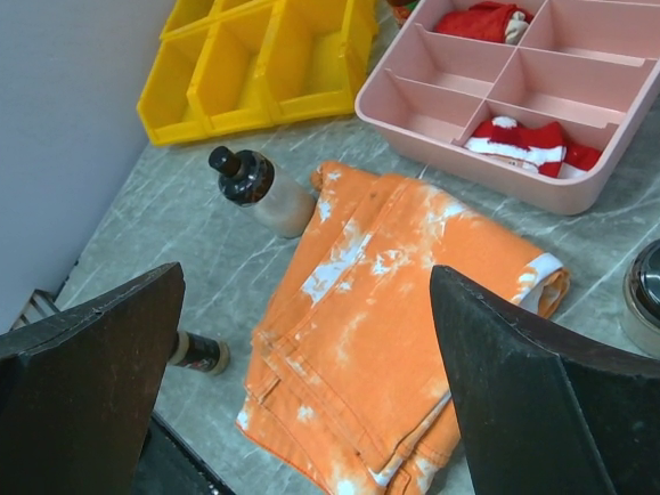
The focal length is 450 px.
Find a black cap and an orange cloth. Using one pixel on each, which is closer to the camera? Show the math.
Black cap: at (223, 159), depth ≈ 43.5 cm
Orange cloth: at (348, 400), depth ≈ 39.1 cm
Depths: 39.1 < 43.5
Closer: orange cloth
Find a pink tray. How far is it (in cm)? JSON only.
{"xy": [591, 64], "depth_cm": 37.4}
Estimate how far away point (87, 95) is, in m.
0.73
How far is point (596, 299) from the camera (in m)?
0.36
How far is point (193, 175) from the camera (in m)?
0.68
